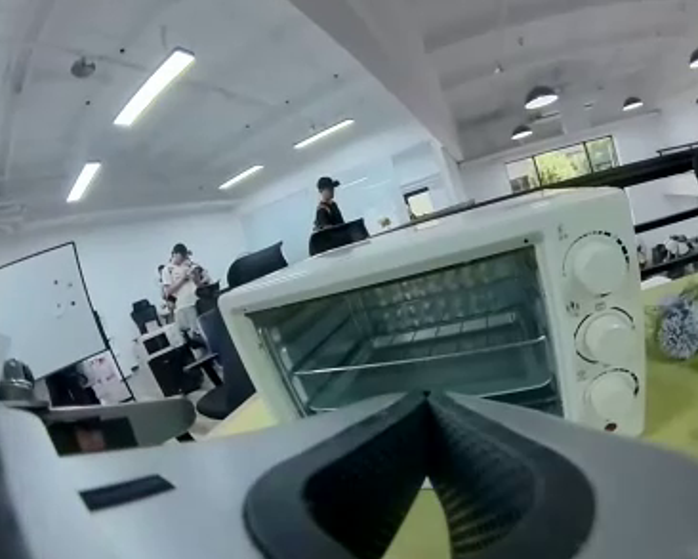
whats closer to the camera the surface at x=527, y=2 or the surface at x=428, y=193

the surface at x=527, y=2

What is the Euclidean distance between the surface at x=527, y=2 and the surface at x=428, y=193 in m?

3.49 m

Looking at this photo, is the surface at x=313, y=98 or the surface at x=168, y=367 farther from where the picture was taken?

the surface at x=313, y=98

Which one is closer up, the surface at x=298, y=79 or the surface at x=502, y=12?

the surface at x=502, y=12

